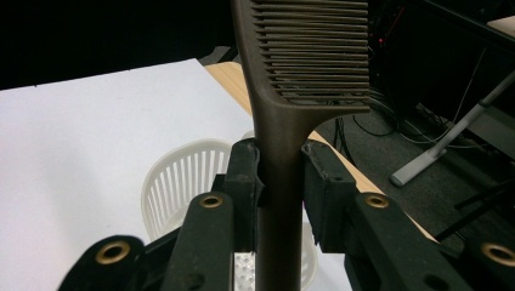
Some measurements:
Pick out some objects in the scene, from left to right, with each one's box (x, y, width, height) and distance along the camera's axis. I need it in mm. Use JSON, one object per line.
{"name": "white plastic basket", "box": [141, 138, 176, 153], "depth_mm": 236}
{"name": "black cable", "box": [336, 118, 20, 48], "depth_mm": 1452}

